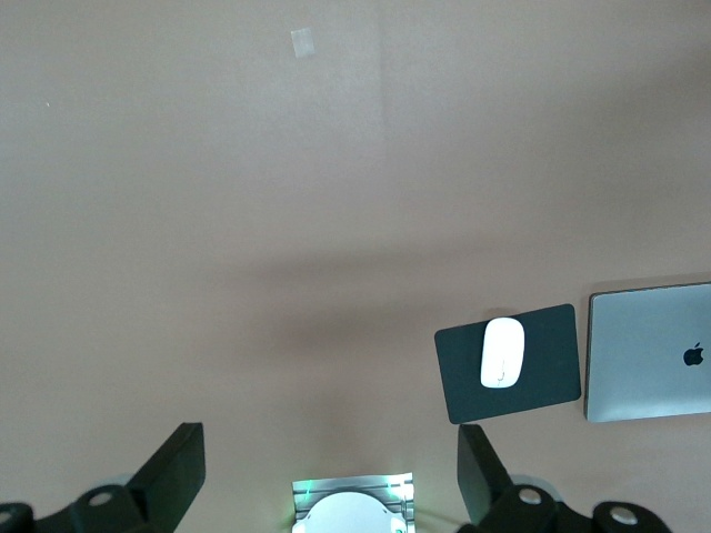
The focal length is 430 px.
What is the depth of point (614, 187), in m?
0.573
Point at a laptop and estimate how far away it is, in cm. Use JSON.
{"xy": [651, 355], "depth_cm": 63.2}
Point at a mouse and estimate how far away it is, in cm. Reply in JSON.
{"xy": [503, 353], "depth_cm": 61.9}
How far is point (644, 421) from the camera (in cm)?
67.3
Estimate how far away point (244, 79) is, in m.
0.532
